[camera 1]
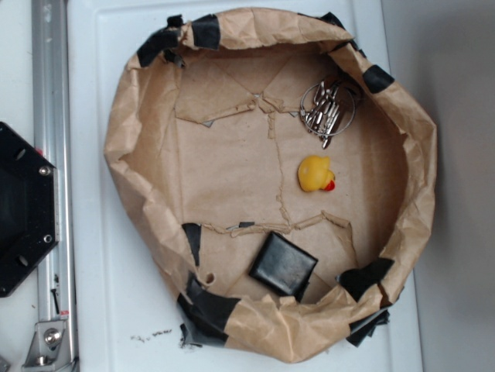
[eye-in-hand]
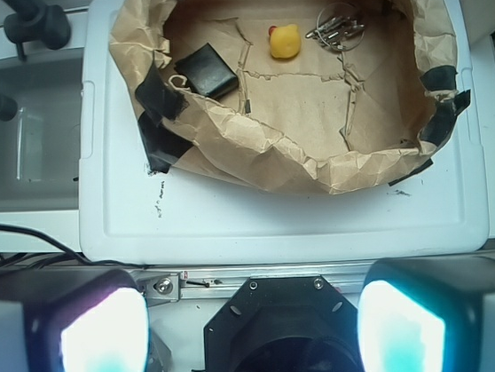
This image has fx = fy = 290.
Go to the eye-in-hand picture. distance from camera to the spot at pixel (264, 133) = 19.7 centimetres
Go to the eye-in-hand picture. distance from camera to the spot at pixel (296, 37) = 30.3 centimetres
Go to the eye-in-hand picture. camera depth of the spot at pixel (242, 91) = 30.9 centimetres
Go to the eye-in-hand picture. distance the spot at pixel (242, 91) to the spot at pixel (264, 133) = 13.0 centimetres
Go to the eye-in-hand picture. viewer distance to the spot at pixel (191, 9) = 31.6 centimetres
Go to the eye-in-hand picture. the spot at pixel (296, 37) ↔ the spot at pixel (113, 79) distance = 20.6 centimetres
